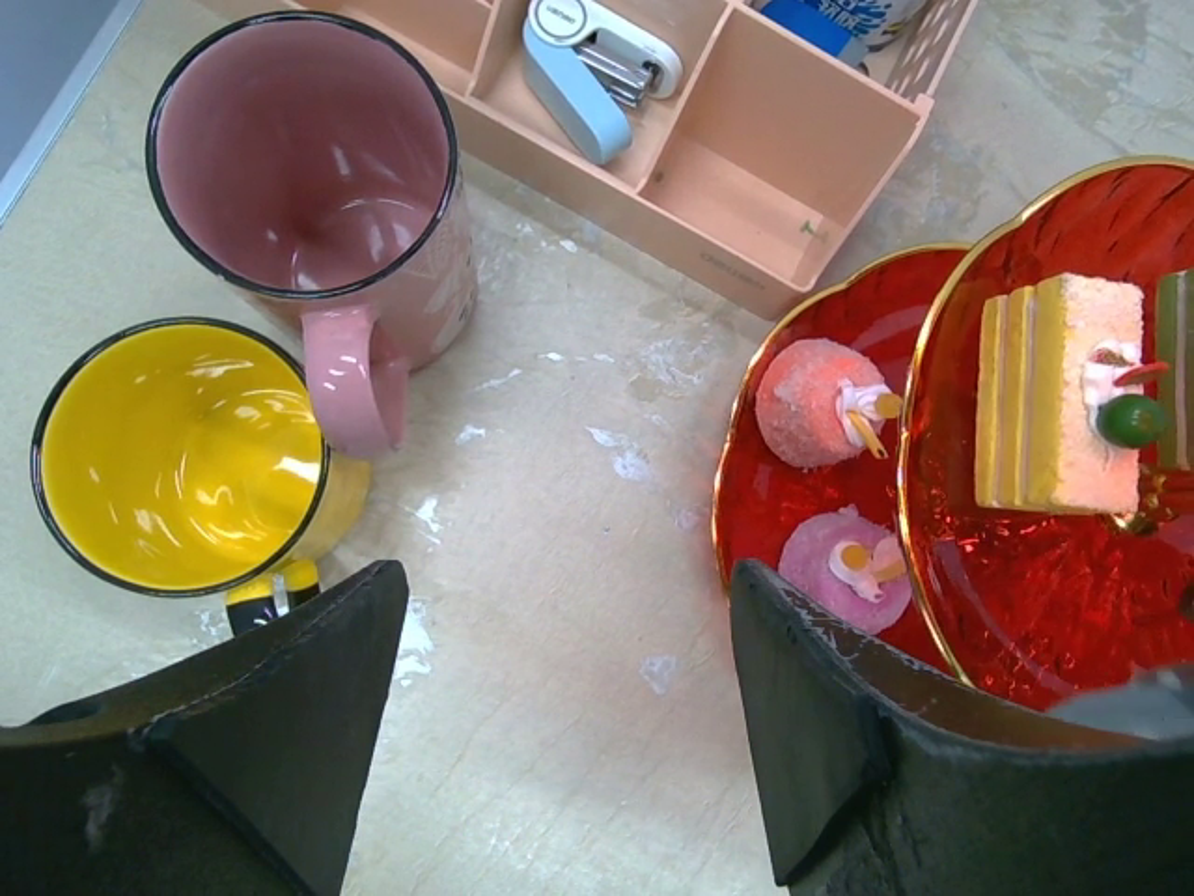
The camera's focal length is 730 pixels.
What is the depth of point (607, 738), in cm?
31.5
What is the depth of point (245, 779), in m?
0.08
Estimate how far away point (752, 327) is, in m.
0.34
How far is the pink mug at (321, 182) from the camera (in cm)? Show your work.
Actual size ~ 13.2 cm
Endpoints: (212, 36), (446, 348)
Apparent size = sqrt((446 - 212)**2 + (348 - 36)**2) = 390 px
Distance from the camera = focal length * actual size / apparent size = 730 * 13.2 / 390 = 24.7 cm
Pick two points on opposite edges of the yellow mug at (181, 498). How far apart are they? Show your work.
Actual size ~ 8.7 cm
Endpoints: (136, 590), (262, 337)
Apparent size = sqrt((262 - 136)**2 + (590 - 337)**2) = 283 px
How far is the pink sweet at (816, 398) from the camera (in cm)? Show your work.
Actual size ~ 5.6 cm
Endpoints: (795, 466), (834, 341)
Apparent size = sqrt((834 - 795)**2 + (466 - 341)**2) = 131 px
Distance from the camera = focal length * actual size / apparent size = 730 * 5.6 / 131 = 31.2 cm
